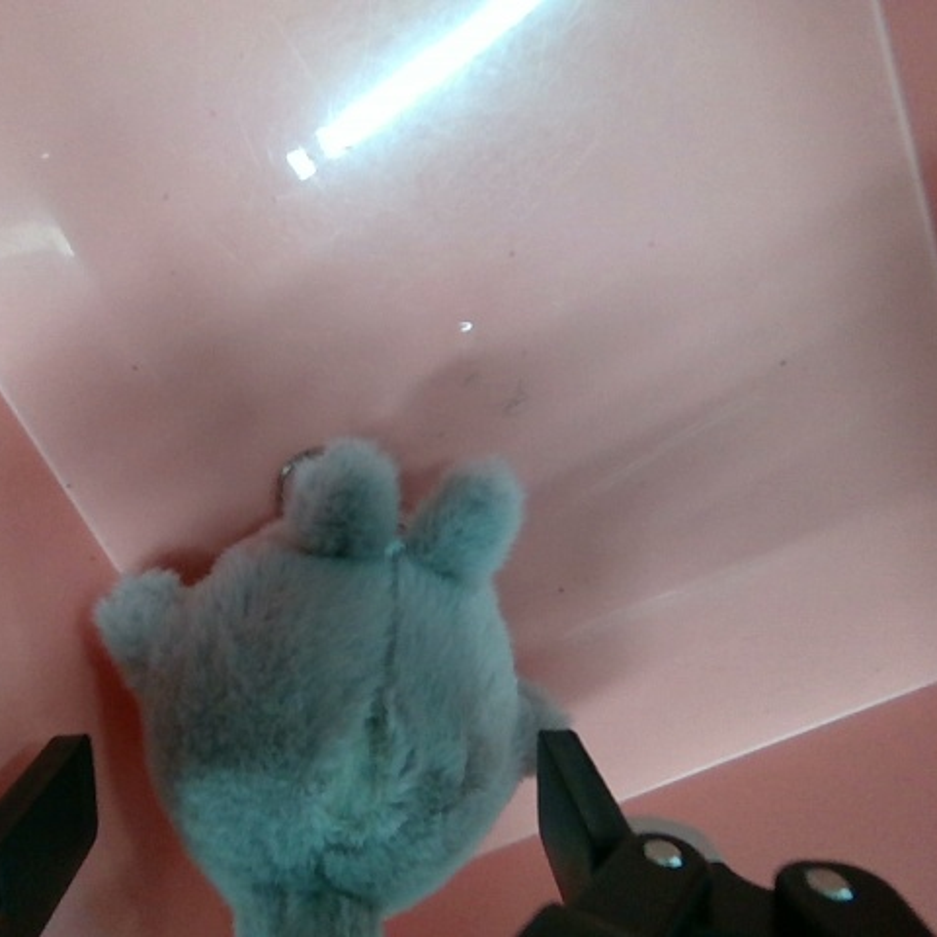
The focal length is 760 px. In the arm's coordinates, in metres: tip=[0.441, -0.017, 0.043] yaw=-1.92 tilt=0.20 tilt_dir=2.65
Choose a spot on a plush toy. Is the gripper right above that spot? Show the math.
Plush toy: pixel (342, 717)
Spot straight below the gripper: (316, 746)
Gap right in the image ≈ 0.007 m
Gap up in the image ≈ 0.014 m
Image right, in the arm's axes = (cos(yaw), sin(yaw)) = (cos(-1.92), sin(-1.92)) = (-0.342, -0.940)
Image up, in the arm's axes = (-sin(yaw), cos(yaw)) = (0.940, -0.342)
Move = gap right × image right + gap up × image up = 0.007 × (-0.342, -0.940) + 0.014 × (0.940, -0.342) = (0.011, -0.011) m
Goal = tip + move = (0.441, -0.017) + (0.011, -0.011) = (0.452, -0.028) m
Distance to move = √(0.011² + (-0.011)²) = 0.016 m
Lined up (within 0.02 m)? 0.016 < 0.02, so yes
